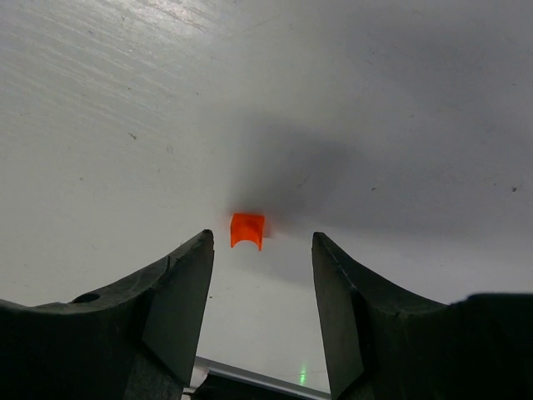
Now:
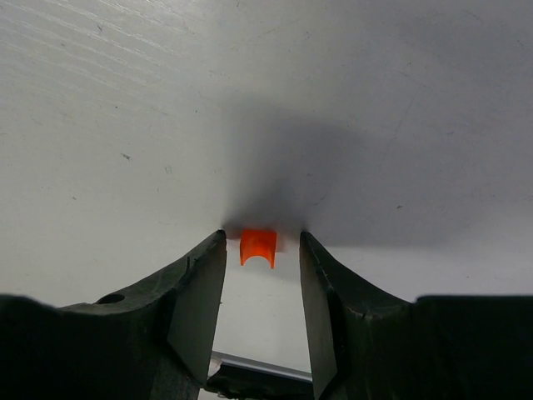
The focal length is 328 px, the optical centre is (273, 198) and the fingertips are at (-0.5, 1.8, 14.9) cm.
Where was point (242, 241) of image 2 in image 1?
[233, 224]
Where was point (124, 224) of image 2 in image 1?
[125, 207]
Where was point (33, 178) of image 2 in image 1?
[47, 158]
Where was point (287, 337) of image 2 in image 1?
[275, 338]
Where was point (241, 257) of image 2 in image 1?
[232, 240]
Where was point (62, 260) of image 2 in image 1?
[62, 247]
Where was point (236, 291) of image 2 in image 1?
[225, 283]
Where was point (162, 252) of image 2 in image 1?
[159, 237]
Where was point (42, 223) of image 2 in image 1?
[48, 207]
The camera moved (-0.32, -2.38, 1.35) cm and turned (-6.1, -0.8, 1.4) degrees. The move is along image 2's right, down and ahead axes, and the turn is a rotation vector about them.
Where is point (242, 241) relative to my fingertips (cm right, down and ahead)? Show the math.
Same point in image 1: (233, 224)
Lens distortion: small
With the camera's turn undone = (233, 224) rotated by (6.1, 0.8, -1.4) degrees = (238, 190)
Disparity in y = 190 - 241 = -51 px
Pixels from centre = 190 - 198 = -8 px
Depth = (focal length * move down - pixels from centre * move ahead) / disparity = (328 * (-2.38) - (-8) * 1.35) / (-51) = (-780.64 - (-10.8)) / (-51) = -769.84 / (-51) = 15.1 cm
Right of the camera = (x - centre x) * depth / focal length = (242 - 273) * 15.1 / 328 = -1.4 cm
Down from the camera = (y - centre y) * depth / focal length = (241 - 198) * 15.1 / 328 = 2.0 cm
From the fingertips = (right, down, depth) - fingertips = (-1.4, 2.0, 15.1) - (-0.5, 1.8, 14.9) = (-0.9, 0.2, 0.2) cm
Between the fingers? yes
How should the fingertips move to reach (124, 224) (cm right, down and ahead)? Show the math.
Same point in image 1: (125, 207)
Lens distortion: small
With the camera's turn undone = (125, 207) rotated by (6.1, 0.8, -1.4) degrees = (130, 176)
Disparity in y = 176 - 224 = -48 px
Pixels from centre = 176 - 198 = -22 px
Depth = (focal length * move down - pixels from centre * move ahead) / disparity = (328 * (-2.38) - (-22) * 1.35) / (-48) = (-780.64 - (-29.7)) / (-48) = -750.94 / (-48) = 15.6 cm
Right of the camera = (x - centre x) * depth / focal length = (124 - 273) * 15.6 / 328 = -7.1 cm
Down from the camera = (y - centre y) * depth / focal length = (224 - 198) * 15.6 / 328 = 1.2 cm
From the fingertips = (right, down, depth) - fingertips = (-7.1, 1.2, 15.6) - (-0.5, 1.8, 14.9) = (-6.6, -0.6, 0.7) cm
Between the fingers? no
